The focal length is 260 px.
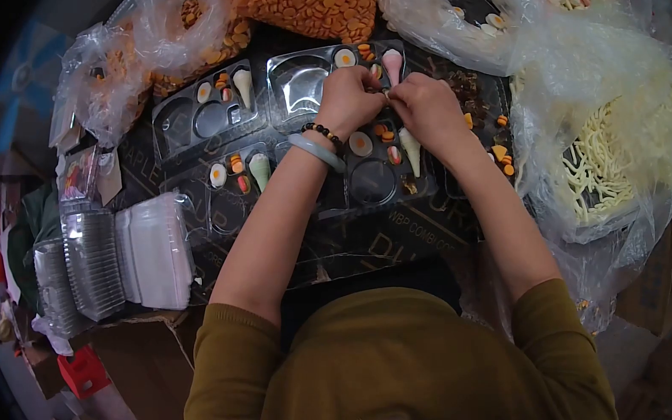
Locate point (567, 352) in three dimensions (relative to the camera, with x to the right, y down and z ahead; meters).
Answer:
(0.220, 0.136, 0.146)

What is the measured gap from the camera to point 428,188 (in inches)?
13.60

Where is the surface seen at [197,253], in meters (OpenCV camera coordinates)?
(-0.227, 0.066, 0.377)

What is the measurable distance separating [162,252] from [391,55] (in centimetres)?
47.0

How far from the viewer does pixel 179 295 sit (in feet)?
1.204

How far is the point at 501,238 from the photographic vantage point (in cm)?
26.1

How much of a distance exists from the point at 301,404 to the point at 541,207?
0.421 metres

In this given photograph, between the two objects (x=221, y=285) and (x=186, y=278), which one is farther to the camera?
(x=186, y=278)

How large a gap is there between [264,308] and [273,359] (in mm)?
55

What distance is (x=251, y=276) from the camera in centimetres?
24.3

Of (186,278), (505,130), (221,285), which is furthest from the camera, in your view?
(186,278)

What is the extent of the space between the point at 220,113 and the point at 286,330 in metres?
0.396

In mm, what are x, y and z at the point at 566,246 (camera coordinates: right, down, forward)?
(436, 60, 348)

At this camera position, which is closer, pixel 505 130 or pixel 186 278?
pixel 505 130

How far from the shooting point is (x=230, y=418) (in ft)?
0.456

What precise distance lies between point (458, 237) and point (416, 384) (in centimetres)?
23.1

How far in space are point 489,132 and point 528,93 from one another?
9.4cm

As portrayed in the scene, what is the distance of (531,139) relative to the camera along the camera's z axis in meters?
0.283

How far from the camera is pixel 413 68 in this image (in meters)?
0.345

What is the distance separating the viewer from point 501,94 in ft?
1.072

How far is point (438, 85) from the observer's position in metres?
0.253

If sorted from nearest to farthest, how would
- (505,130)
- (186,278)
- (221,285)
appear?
(221,285)
(505,130)
(186,278)
